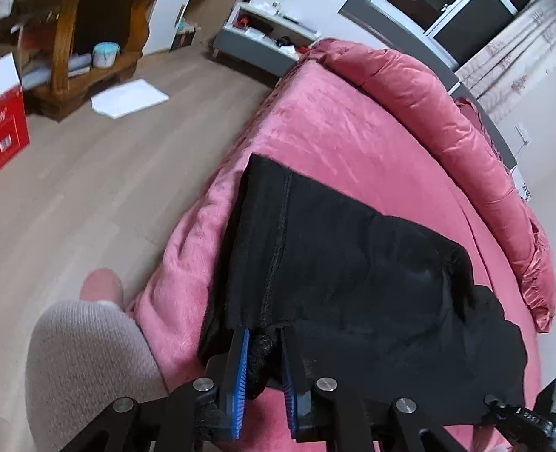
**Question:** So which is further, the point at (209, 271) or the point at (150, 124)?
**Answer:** point at (150, 124)

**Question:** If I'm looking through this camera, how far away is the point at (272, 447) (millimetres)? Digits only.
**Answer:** 110

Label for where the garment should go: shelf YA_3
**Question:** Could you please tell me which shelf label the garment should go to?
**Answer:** Shelf YA_3

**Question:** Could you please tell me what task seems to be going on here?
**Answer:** Folding clothing

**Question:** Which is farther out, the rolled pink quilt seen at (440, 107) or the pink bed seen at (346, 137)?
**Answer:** rolled pink quilt

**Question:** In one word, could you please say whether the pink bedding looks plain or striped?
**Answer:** Plain

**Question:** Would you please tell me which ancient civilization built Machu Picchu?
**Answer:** The Inca

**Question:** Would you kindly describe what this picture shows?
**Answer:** A gripper holds the edge of a dark garment lying on a pink bed, with a floor and some furniture in the background.

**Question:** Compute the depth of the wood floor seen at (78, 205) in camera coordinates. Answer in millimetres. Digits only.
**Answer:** 584

